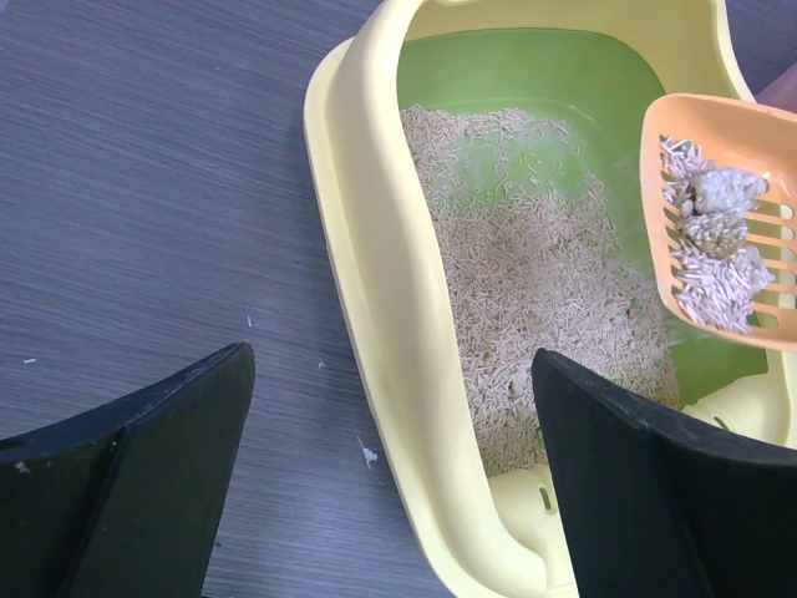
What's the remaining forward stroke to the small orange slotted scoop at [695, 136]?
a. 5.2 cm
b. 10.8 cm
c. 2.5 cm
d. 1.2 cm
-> b
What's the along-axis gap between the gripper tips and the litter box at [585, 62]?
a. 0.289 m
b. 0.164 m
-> a
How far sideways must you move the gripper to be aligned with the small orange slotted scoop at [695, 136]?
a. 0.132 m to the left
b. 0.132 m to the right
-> b
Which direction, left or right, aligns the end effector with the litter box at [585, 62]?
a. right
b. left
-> a
